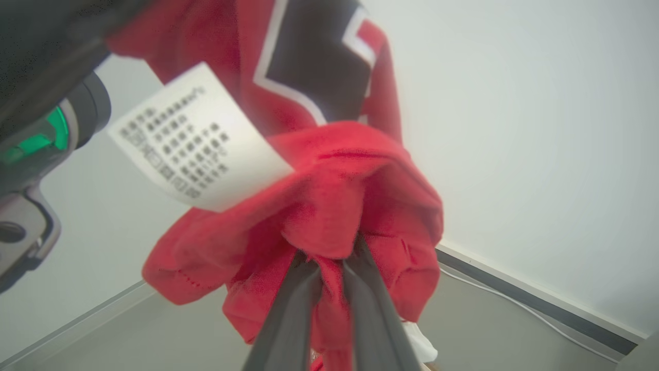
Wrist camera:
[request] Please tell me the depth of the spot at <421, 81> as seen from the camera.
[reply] Approximately 57.4 cm
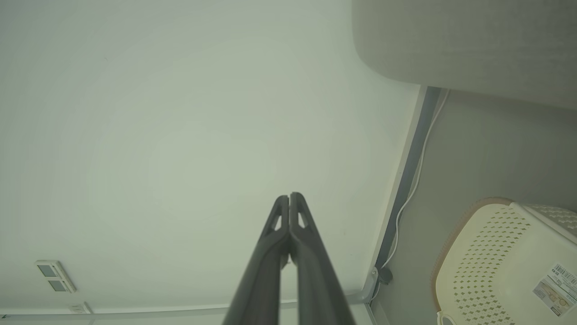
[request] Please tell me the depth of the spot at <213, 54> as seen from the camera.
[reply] Approximately 54.5 cm
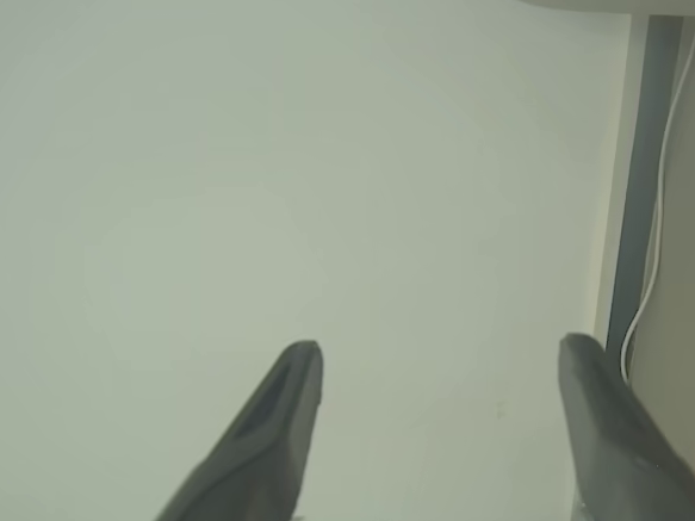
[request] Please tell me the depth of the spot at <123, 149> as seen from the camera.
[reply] Approximately 65.4 cm
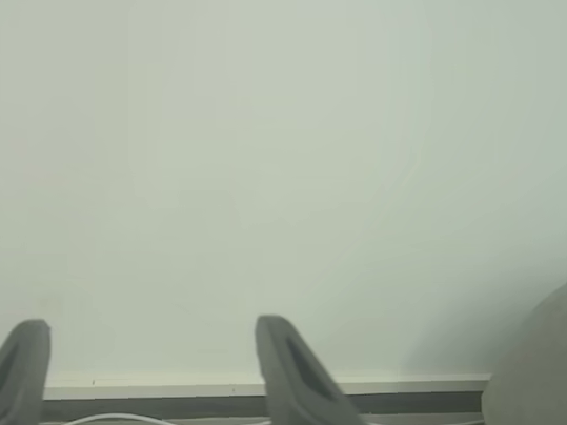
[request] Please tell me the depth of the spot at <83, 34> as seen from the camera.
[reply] Approximately 52.8 cm
